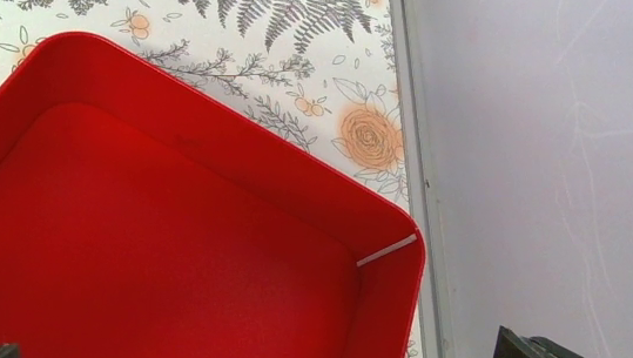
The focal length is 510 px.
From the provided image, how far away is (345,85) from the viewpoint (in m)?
0.330

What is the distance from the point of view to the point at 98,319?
0.206 metres

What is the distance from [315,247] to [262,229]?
31 mm

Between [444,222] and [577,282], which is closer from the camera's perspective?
[577,282]

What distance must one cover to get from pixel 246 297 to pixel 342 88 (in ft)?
0.499

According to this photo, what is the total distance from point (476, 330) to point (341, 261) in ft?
0.313

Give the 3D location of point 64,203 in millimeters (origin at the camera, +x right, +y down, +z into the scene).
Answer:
(-115, 11, 218)

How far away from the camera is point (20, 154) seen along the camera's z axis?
0.711ft

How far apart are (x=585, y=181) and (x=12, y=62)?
0.288m

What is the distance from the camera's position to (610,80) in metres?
0.261

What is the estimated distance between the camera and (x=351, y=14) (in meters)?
0.359

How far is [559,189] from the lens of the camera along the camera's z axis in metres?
0.275

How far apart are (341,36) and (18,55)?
7.87 inches

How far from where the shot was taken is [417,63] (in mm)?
398

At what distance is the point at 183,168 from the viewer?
252mm

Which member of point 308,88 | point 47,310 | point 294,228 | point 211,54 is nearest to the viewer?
point 47,310

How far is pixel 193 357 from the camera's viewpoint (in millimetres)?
219

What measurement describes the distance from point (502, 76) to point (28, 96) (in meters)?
0.268

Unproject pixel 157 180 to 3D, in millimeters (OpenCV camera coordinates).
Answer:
(-79, 1, 243)

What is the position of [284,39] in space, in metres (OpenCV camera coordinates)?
(-0.021, -0.088, 0.321)

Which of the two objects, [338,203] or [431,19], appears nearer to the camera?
[338,203]

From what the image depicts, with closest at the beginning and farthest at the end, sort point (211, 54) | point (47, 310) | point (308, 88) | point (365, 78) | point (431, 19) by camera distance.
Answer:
point (47, 310) → point (211, 54) → point (308, 88) → point (365, 78) → point (431, 19)

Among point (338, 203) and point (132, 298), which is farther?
point (338, 203)
